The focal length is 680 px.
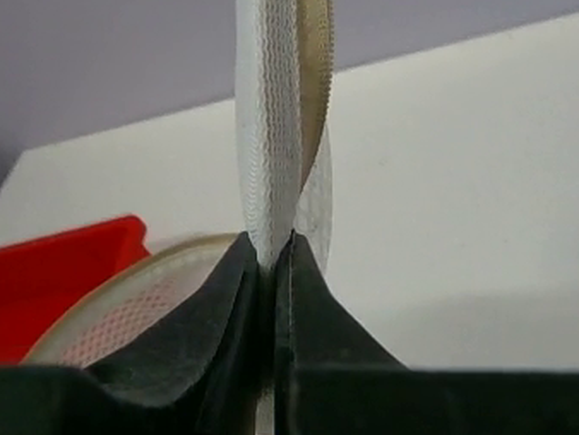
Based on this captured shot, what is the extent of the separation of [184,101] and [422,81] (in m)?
0.308

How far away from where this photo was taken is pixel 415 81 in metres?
0.648

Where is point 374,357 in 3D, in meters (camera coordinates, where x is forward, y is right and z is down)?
(0.082, 0.010, 0.017)

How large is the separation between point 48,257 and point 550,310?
1.478 ft

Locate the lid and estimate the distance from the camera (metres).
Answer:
(281, 33), 0.122 metres

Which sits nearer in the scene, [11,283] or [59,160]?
[11,283]

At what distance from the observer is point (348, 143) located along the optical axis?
64.0cm

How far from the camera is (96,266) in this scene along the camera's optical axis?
2.115 feet

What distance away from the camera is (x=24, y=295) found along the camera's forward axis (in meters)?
0.707

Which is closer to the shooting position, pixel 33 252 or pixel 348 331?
pixel 348 331

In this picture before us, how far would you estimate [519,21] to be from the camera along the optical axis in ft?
2.064

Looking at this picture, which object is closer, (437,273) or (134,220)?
(437,273)

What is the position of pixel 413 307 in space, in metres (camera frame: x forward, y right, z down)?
(0.497, 0.091, 0.065)

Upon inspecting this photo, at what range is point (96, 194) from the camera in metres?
0.795

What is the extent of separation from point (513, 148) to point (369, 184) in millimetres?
126

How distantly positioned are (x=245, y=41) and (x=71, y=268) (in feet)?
1.870

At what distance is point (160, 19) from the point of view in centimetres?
71.6

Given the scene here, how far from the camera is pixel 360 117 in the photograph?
2.143ft
